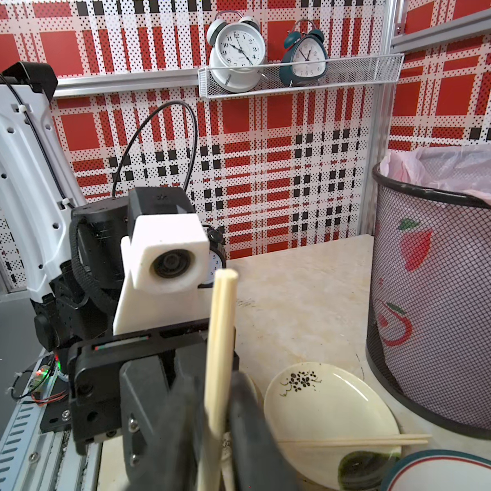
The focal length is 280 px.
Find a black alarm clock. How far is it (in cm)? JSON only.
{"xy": [304, 48], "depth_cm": 57.5}
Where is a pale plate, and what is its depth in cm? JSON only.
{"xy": [320, 403], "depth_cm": 37.0}
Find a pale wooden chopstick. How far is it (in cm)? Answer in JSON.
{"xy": [225, 285], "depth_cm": 7.4}
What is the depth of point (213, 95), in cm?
57.3
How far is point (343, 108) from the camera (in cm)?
72.8
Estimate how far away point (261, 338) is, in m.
0.488
